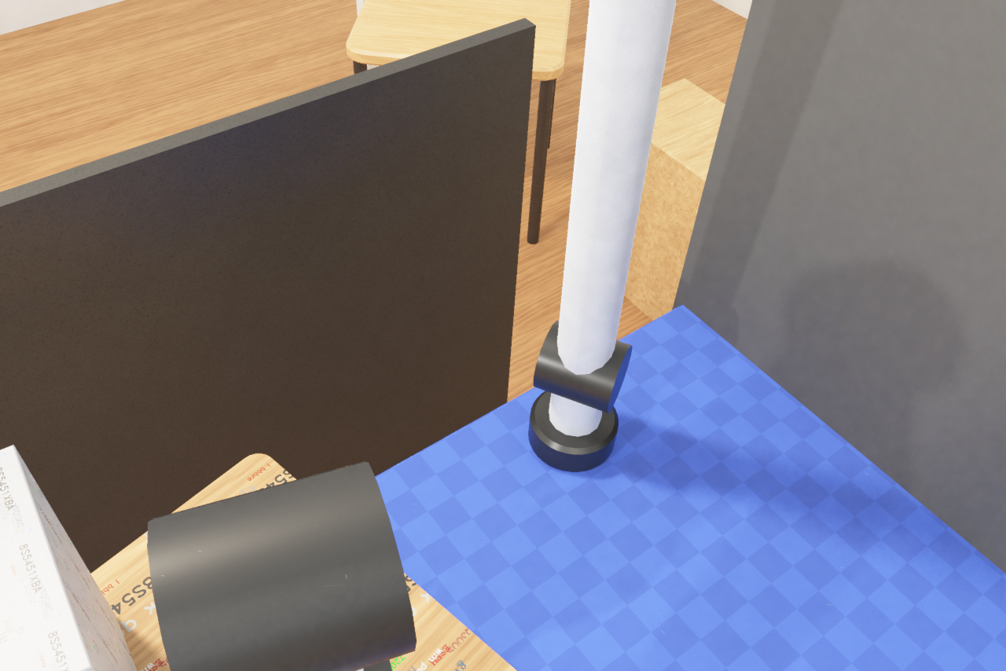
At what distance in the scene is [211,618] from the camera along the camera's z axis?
1.034ft

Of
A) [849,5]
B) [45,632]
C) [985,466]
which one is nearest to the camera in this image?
[45,632]

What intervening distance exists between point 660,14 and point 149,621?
57.5 centimetres

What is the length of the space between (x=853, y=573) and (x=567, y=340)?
31.6cm

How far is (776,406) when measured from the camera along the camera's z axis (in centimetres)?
87.7

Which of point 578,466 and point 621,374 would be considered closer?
point 621,374

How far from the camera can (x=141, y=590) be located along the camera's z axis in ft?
2.352

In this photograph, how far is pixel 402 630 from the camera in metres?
0.340

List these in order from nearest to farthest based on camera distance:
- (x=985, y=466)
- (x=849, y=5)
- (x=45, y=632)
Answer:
(x=45, y=632), (x=849, y=5), (x=985, y=466)

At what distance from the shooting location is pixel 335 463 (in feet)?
4.246

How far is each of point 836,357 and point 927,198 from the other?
18.9 centimetres

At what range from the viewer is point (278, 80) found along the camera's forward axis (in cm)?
253.4

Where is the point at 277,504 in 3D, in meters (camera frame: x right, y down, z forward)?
(-0.086, 0.064, 0.342)

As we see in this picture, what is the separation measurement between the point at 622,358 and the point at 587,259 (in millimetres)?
129

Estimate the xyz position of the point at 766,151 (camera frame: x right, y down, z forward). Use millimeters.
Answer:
(228, -160, 781)

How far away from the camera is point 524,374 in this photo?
1835 millimetres

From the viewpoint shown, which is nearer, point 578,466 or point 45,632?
point 45,632

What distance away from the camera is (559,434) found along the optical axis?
799 millimetres

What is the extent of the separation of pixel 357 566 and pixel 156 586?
2.74 inches

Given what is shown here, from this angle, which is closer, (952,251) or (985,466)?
(952,251)

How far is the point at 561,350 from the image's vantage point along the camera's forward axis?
0.731 m

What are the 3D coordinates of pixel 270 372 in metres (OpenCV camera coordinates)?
(-0.281, 0.045, 1.090)

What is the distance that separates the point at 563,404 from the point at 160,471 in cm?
56.2
